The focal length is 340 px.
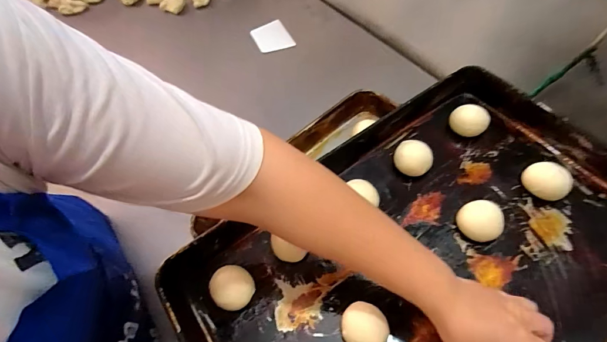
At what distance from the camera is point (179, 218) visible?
69.8cm

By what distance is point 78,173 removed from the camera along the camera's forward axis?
0.232 metres

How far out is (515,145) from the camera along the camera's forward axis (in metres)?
0.534

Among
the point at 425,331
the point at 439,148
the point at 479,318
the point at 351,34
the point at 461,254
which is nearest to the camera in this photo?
the point at 479,318

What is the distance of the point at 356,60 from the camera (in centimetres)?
102.6

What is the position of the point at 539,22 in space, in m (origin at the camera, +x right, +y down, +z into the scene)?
(0.426, -0.269, 0.611)

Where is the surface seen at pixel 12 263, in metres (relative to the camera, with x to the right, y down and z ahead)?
(-0.186, 0.059, 0.216)

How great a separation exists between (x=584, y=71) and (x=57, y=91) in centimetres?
70.4

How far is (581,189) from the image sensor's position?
0.483m

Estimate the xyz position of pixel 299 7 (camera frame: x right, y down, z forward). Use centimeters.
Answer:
(-1.2, -50.7, 104.7)

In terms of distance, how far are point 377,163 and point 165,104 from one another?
361 millimetres

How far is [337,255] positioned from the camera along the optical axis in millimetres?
316

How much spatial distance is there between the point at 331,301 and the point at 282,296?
0.064 metres

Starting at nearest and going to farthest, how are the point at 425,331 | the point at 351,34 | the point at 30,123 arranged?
the point at 30,123 → the point at 425,331 → the point at 351,34

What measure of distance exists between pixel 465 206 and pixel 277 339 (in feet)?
0.995

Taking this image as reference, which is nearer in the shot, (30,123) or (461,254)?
(30,123)

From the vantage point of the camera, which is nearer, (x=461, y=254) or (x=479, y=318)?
(x=479, y=318)

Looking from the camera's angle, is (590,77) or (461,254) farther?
(590,77)

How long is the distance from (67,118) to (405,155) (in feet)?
1.381

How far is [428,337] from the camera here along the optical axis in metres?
0.404

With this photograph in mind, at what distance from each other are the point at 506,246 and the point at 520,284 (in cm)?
4.9

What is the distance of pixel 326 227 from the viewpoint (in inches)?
11.73

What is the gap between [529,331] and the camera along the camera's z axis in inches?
13.06
